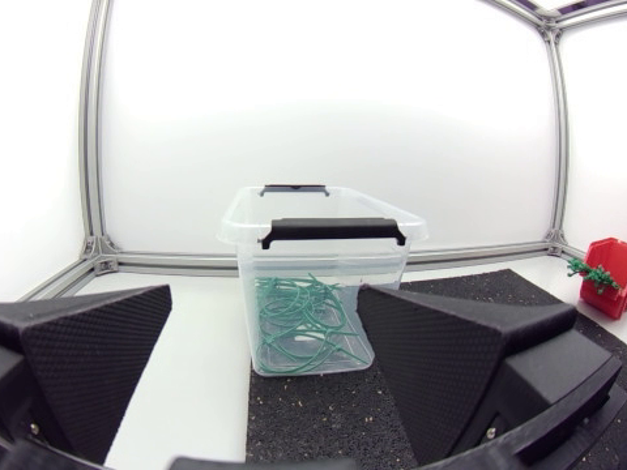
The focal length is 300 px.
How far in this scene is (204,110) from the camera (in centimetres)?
53.4

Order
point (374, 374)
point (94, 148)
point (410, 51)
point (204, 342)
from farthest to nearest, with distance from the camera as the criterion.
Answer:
point (410, 51)
point (94, 148)
point (204, 342)
point (374, 374)

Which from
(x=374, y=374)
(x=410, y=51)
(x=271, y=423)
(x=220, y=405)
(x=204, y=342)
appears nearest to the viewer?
(x=271, y=423)

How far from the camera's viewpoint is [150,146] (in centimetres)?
53.2

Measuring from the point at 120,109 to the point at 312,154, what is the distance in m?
0.433

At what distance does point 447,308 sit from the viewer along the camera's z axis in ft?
0.191

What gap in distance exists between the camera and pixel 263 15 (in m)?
0.496

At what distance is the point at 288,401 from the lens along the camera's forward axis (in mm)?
265

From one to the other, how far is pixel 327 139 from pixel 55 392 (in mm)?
610

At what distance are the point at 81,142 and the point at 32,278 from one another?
0.306 metres

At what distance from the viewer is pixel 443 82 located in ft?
1.974

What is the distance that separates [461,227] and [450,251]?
78 mm

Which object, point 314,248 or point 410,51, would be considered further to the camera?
point 410,51

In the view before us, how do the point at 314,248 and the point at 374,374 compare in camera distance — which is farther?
the point at 374,374

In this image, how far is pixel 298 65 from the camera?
0.542 meters

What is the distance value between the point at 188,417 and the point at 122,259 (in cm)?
44.1

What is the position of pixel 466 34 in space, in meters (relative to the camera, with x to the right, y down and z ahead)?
(0.436, -0.505, 0.575)

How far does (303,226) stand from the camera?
228mm

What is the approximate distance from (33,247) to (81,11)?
51.0 cm

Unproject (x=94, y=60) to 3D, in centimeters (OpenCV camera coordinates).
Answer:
(-44.9, -36.9, 41.7)

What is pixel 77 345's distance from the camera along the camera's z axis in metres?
0.042

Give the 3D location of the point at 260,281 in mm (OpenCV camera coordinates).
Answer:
(-45, 40, 251)

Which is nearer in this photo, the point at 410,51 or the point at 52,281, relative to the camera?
the point at 52,281
